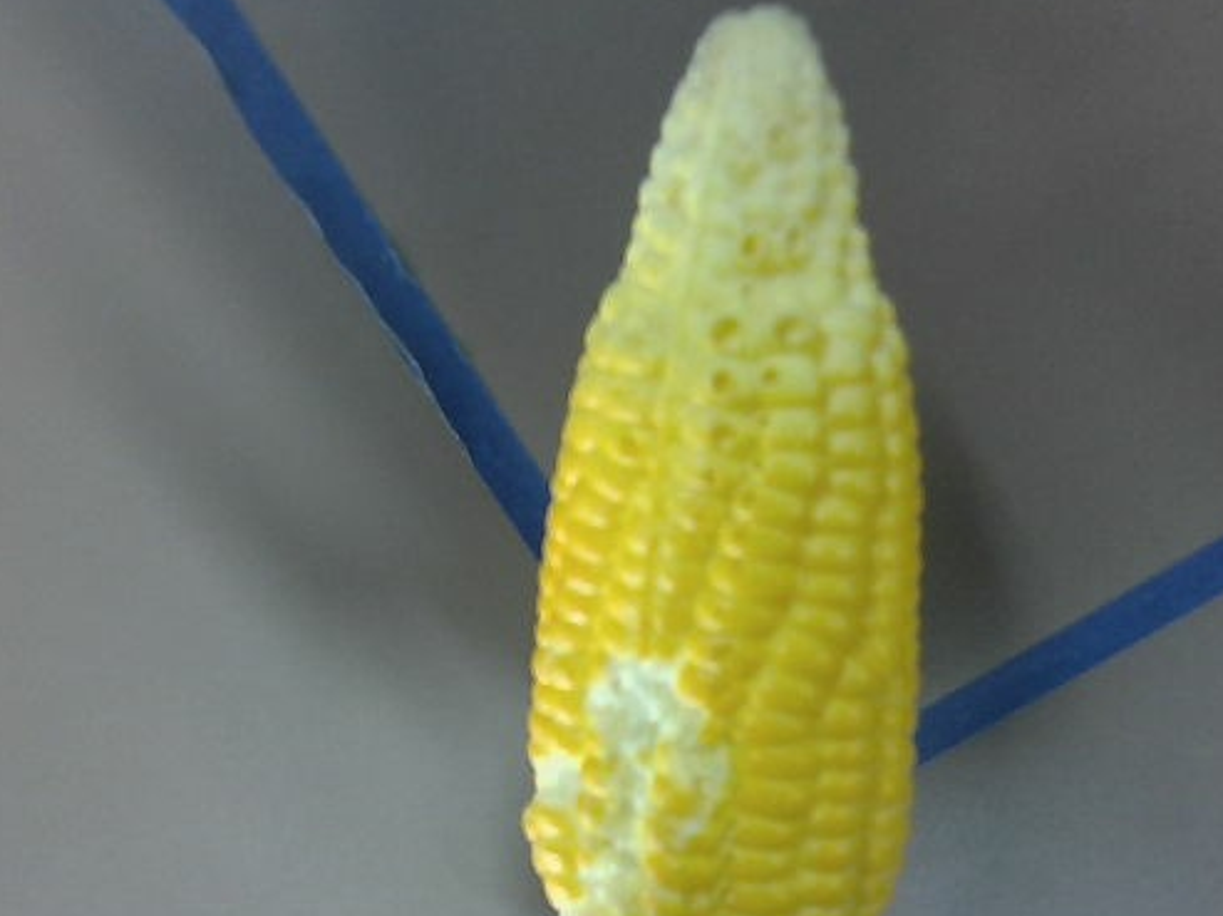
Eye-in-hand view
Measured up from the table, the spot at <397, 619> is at 0.0 centimeters.
